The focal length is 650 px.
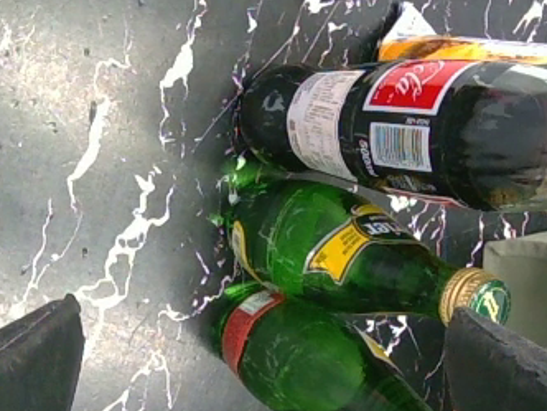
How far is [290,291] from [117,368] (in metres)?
0.120

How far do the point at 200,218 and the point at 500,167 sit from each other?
203mm

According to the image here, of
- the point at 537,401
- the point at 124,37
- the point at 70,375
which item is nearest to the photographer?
the point at 537,401

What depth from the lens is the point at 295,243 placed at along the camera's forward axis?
328 mm

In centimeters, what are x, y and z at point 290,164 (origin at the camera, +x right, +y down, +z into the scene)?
(1.0, -2.3, 36.7)

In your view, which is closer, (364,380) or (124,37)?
(364,380)

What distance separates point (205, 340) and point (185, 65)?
16.9cm

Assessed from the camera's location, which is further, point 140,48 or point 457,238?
point 457,238

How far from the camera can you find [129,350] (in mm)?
383

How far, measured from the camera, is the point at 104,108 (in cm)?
35.4

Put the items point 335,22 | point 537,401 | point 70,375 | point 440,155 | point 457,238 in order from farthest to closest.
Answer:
point 457,238 > point 335,22 > point 440,155 > point 70,375 > point 537,401

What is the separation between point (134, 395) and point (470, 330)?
30.4 centimetres

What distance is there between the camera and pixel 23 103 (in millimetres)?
332

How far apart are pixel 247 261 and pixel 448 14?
236 mm

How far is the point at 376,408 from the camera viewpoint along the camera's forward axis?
0.299 metres

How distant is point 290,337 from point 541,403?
0.260m

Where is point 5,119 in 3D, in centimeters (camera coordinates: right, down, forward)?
(-13.6, -4.4, 32.9)

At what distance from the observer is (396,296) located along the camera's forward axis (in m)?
0.289

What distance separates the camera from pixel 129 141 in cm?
36.3

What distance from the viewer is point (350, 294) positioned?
0.306 meters

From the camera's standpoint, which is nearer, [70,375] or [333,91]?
[70,375]

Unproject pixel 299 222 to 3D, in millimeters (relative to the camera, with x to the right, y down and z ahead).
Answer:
(13, 9, 333)

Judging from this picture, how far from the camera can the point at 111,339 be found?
37.6 centimetres
